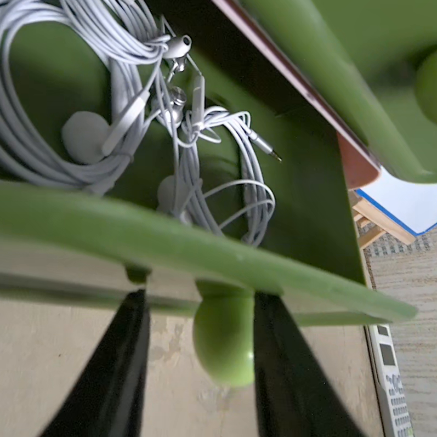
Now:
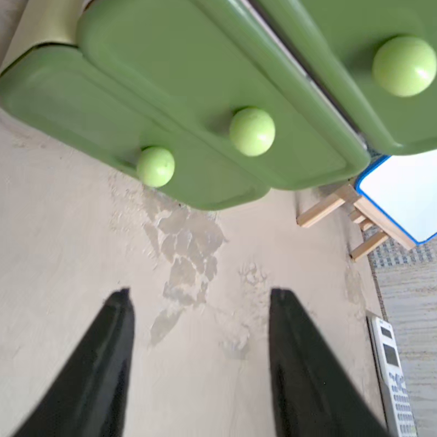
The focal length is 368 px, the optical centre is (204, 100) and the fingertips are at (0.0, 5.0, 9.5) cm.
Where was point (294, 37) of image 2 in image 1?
[280, 34]
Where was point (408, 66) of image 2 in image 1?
out of view
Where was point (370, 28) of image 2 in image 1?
[419, 29]
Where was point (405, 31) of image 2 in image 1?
out of view
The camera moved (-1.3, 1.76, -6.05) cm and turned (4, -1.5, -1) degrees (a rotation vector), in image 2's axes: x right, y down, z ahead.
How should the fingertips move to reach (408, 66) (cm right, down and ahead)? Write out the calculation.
Same point in image 1: out of view, so can't triangulate
Depth by eye ≈ 14.7 cm
Right of the camera = (x - centre x) × depth / focal length = (408 - 204) × 14.7 / 368 = 8.1 cm
Down from the camera = (y - centre y) × depth / focal length = (66 - 100) × 14.7 / 368 = -1.4 cm
From the fingertips = (right, down, depth) - fingertips = (8.1, -1.4, 14.7) - (0.0, 5.0, 9.5) = (8.1, -6.4, 5.2) cm
Between the fingers? no
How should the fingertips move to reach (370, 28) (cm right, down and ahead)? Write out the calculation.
Same point in image 1: (419, 29)
Lens distortion: small
Without the rotation = (419, 29) rotated by (-4, 1.5, 1) degrees = (431, 58)
Shift in x = 431 - 370 = 61 px
Pixels from centre = 431 - 204 = 227 px
Depth = (focal length × move right - pixels from centre × move ahead) / shift = (368 × (-1.3) - 227 × (-6.05)) / 61 = (-478.4 - (-1373.35)) / 61 = 894.95 / 61 = 14.7 cm
Right of the camera ≈ 6.6 cm
Down from the camera ≈ -2.7 cm
From the fingertips = (right, down, depth) - fingertips = (6.6, -2.7, 14.7) - (0.0, 5.0, 9.5) = (6.6, -7.7, 5.2) cm
Between the fingers? no
